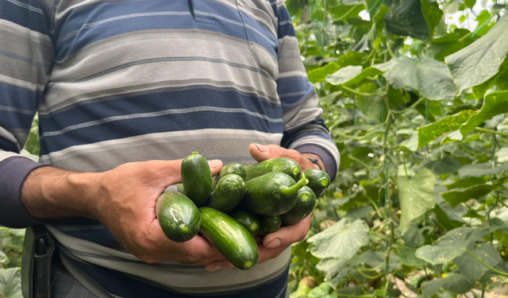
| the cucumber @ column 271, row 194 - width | 5.1 cm |
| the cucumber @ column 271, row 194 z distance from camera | 63.4 cm |
